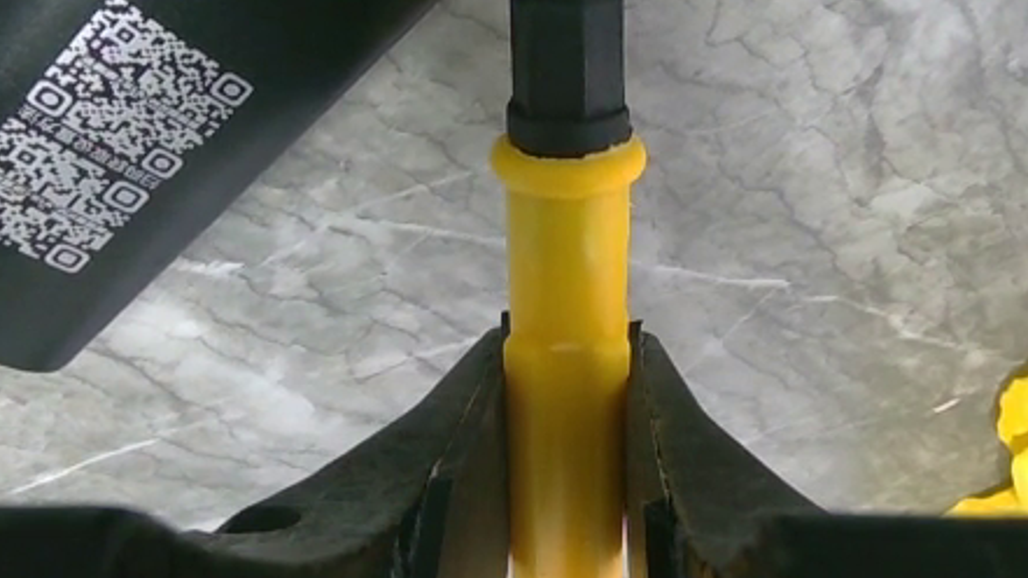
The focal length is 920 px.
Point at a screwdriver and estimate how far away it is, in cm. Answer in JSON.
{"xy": [567, 161], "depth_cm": 10.7}
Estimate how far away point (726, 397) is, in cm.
21.5
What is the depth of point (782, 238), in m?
0.181
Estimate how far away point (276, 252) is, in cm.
15.2
